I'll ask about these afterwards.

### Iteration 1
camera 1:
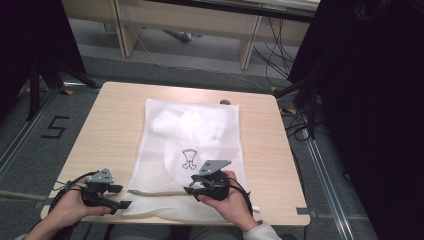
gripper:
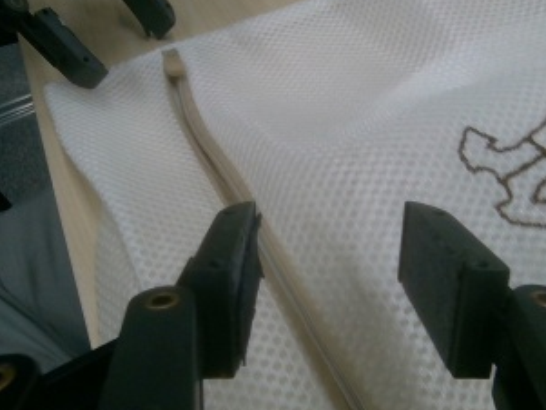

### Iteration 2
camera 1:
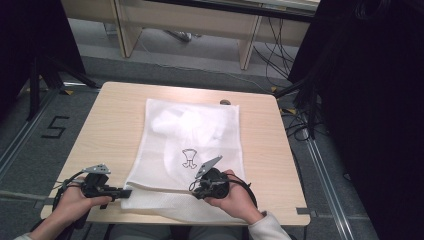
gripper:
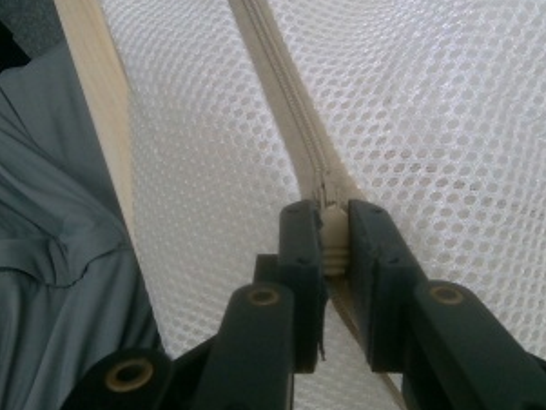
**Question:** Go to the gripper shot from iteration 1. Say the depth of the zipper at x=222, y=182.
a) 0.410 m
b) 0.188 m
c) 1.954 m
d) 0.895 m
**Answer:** b

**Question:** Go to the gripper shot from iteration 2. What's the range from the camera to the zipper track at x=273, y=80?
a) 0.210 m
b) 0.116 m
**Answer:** b

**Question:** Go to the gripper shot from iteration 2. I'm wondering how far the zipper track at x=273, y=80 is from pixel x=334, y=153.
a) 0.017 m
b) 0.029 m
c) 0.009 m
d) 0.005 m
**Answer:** b

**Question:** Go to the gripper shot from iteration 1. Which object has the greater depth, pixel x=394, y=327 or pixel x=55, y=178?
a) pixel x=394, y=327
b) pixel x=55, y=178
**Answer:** b

